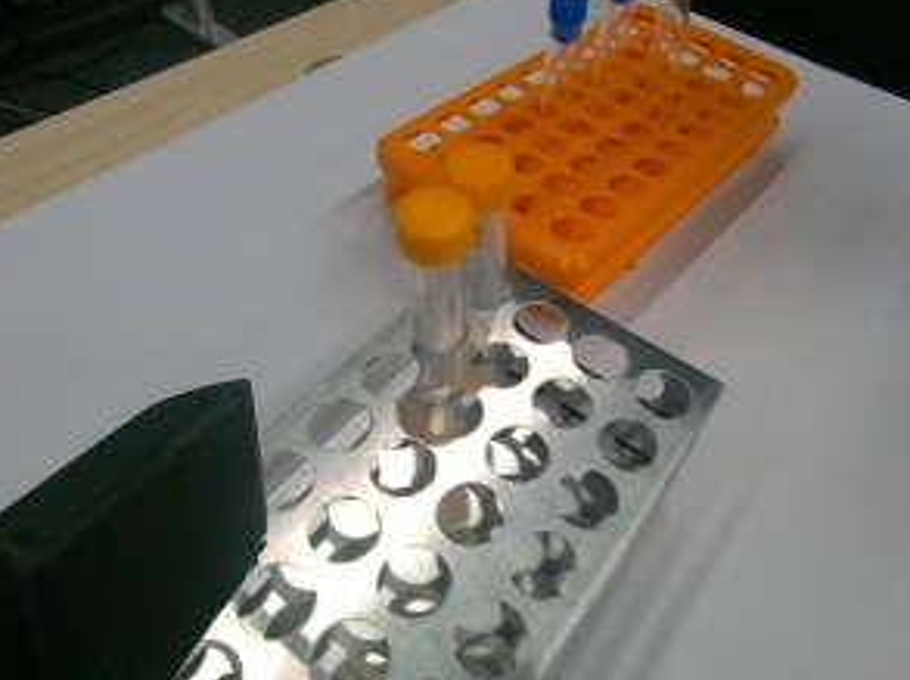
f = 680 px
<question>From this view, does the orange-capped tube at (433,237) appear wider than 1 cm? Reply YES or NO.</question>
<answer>YES</answer>
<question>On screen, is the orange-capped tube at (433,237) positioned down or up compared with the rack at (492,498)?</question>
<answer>up</answer>
